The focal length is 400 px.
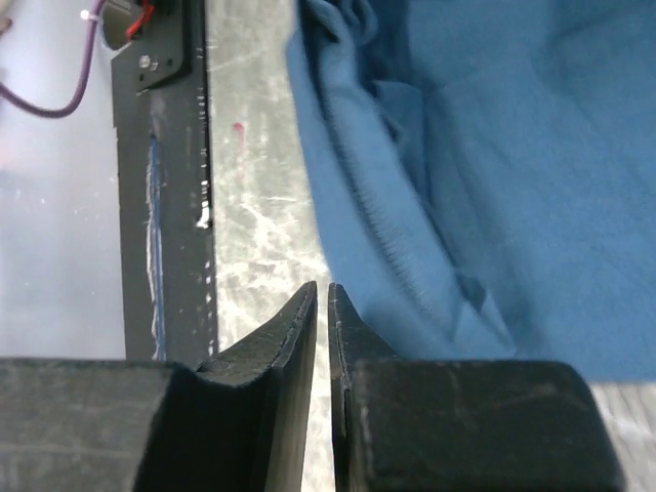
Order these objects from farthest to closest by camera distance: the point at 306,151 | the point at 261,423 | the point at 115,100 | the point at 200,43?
1. the point at 115,100
2. the point at 200,43
3. the point at 306,151
4. the point at 261,423

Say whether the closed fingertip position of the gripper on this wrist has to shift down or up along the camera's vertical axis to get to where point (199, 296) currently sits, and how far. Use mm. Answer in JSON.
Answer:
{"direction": "down", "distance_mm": 21}

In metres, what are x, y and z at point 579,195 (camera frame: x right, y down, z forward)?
(0.099, -0.020, 0.163)

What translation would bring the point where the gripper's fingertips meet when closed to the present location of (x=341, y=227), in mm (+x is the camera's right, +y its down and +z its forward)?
(8, -26, 36)

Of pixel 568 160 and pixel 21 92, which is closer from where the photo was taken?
pixel 568 160

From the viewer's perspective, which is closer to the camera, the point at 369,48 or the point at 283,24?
the point at 369,48

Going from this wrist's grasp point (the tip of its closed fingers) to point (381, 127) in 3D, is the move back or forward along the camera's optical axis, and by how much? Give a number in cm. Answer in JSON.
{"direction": "forward", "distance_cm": 2.5}

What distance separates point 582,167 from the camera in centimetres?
16.2

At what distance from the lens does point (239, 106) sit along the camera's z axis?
0.922ft

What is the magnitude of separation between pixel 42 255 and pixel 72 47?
0.23m

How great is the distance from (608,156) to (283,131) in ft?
0.58

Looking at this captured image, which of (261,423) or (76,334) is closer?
(261,423)

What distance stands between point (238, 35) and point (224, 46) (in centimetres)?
1.5

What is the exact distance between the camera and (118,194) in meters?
0.36

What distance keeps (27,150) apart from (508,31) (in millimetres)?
560

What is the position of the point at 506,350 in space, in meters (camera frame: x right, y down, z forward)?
(0.073, 0.045, 0.171)

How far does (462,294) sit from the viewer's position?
175mm

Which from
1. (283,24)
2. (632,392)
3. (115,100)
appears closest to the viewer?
(632,392)

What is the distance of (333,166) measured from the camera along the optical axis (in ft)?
0.60

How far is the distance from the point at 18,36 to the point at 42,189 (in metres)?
0.22

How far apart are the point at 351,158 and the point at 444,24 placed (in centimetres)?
8.3

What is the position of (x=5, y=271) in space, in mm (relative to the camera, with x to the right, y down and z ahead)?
(-442, 36, 533)

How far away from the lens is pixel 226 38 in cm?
29.0

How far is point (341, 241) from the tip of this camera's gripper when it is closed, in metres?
0.04

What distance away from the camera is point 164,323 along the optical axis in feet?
1.07

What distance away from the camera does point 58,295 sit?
1.442 ft

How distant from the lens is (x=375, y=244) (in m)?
0.18
